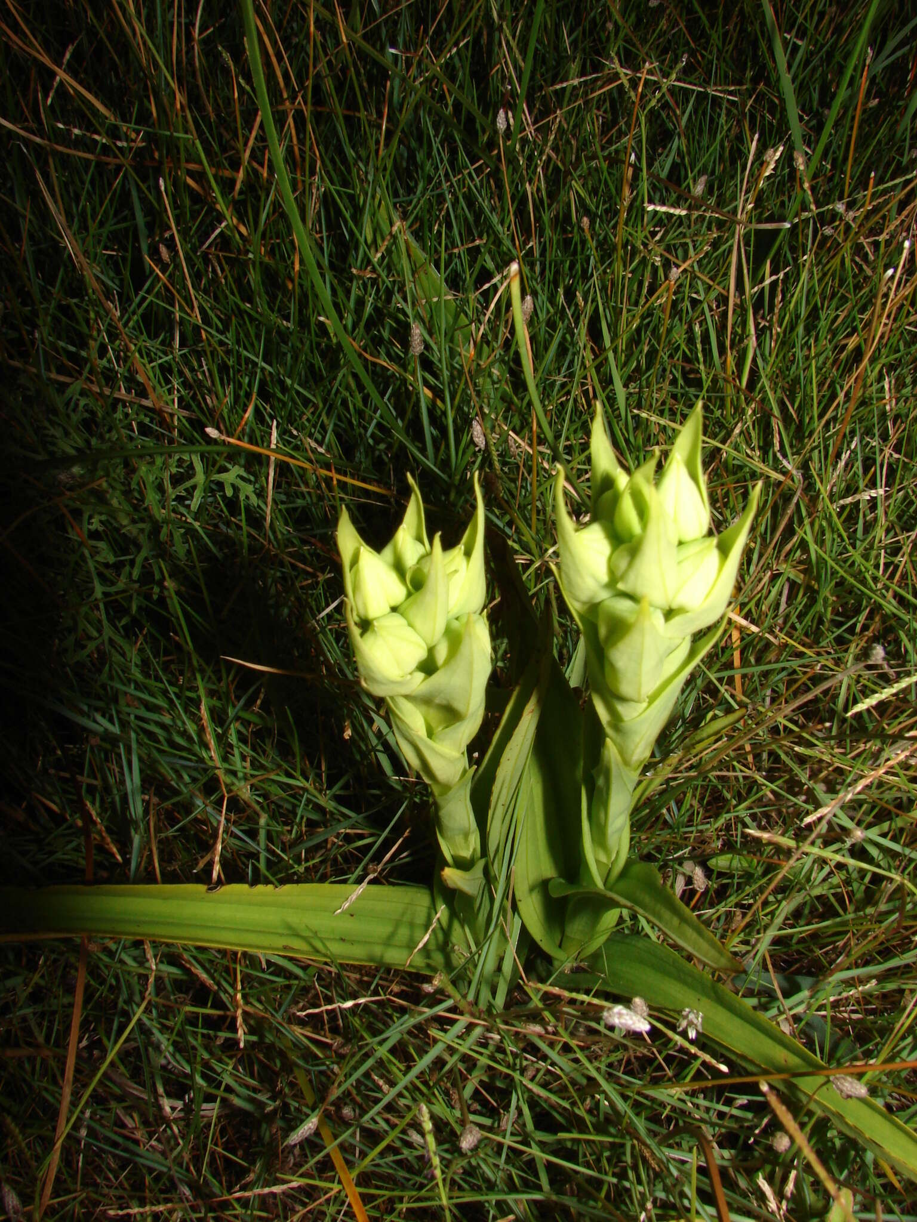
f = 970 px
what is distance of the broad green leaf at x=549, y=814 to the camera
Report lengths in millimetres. 373 millimetres
